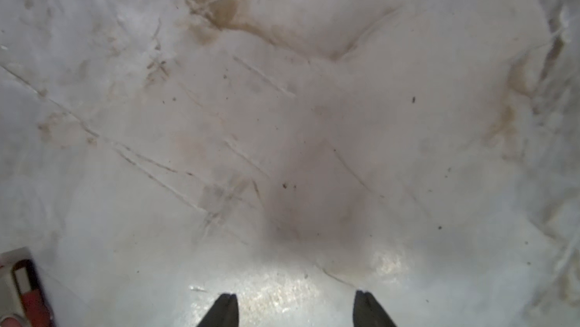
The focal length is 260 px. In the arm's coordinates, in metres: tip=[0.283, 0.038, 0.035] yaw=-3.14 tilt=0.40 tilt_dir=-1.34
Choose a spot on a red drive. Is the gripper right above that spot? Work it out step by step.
Red drive: pixel (8, 311)
Going straight down, the gripper lands at: (304, 271)
Error right in the image ≈ -0.138 m
Error up in the image ≈ -0.020 m
Image right, in the arm's axes = (cos(yaw), sin(yaw)) = (cos(-3.14), sin(-3.14)) = (-1.000, -0.002)
Image up, in the arm's axes = (-sin(yaw), cos(yaw)) = (0.002, -1.000)
Move = error right · image right + error up · image up = -0.138 · (-1.000, -0.002) + (-0.020) · (0.002, -1.000) = (0.138, 0.020) m
Target = tip + move = (0.283, 0.038) + (0.138, 0.020) = (0.421, 0.058) m
Length of the move = √(0.138² + 0.020²) = 0.139 m
Lined up (within 0.02 m)? 0.139 ≥ 0.02, so no
